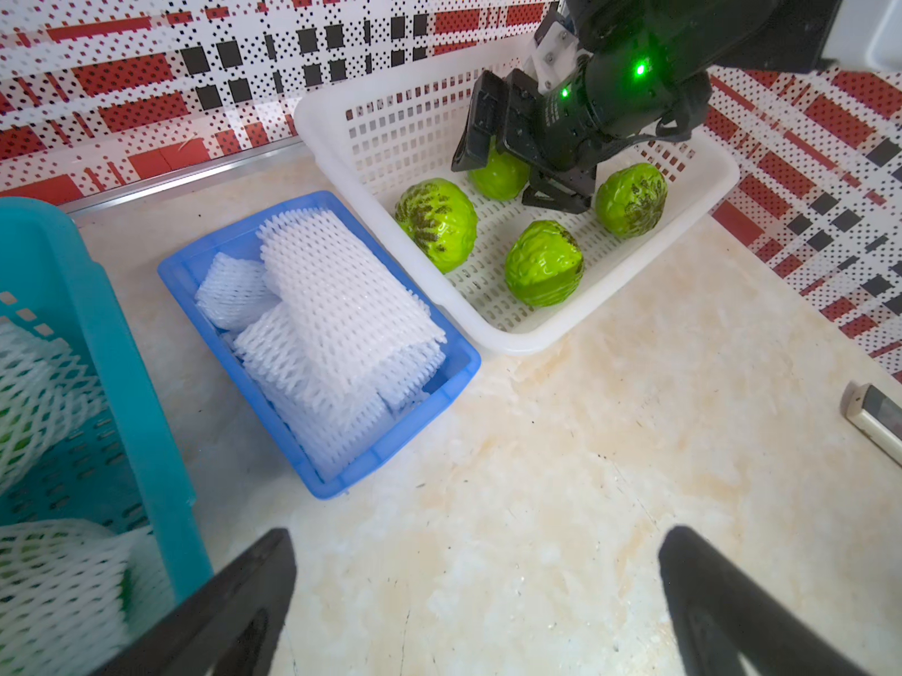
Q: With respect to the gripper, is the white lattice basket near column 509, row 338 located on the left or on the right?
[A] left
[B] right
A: [B] right
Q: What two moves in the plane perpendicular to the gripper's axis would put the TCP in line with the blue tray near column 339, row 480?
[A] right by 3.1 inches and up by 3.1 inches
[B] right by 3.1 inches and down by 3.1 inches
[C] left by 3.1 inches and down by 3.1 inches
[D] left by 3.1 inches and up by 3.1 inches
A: [C] left by 3.1 inches and down by 3.1 inches
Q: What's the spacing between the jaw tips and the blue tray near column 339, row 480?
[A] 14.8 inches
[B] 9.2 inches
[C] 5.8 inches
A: [C] 5.8 inches
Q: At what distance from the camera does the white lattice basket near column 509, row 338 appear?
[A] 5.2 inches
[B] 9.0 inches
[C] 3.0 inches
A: [B] 9.0 inches
